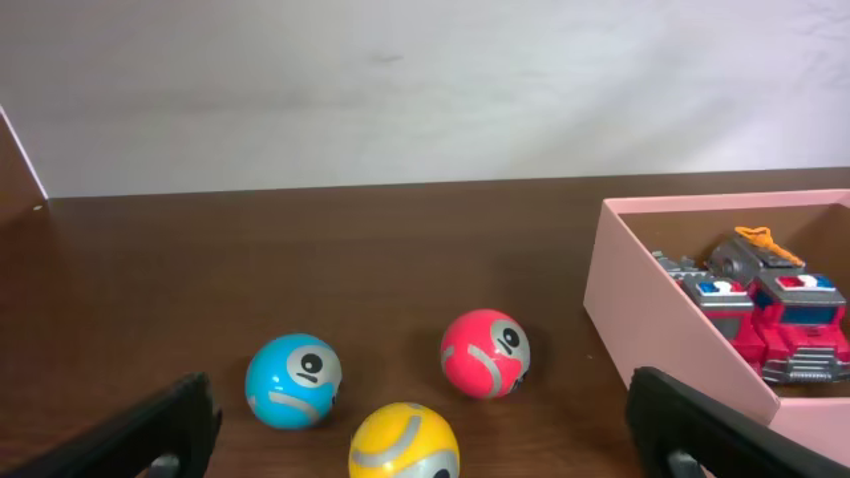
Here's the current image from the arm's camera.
Is the blue ball near column 294, row 379 wider than what fits between fingers that open to 100 millimeters? Nope.
What 3D move in camera directions (left/right, up/down, forward/back) takes the blue ball near column 294, row 379 to the position of the yellow ball near column 403, row 442? Report lengths in mm. Count left and up and forward as positive. -66, -18, -41
